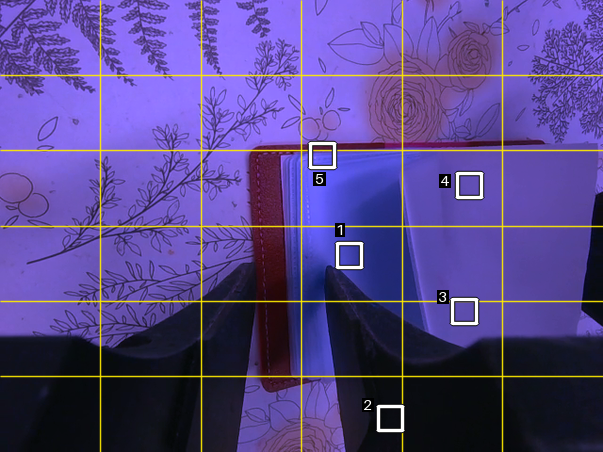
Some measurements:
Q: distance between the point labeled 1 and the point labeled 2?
They're about 10.2 cm apart.
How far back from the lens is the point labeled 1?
About 16.0 cm.
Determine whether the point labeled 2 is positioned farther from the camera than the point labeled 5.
Nope
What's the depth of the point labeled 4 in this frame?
I'd say 14.0 cm.
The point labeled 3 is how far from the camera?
It's roughly 15.3 cm from the lens.
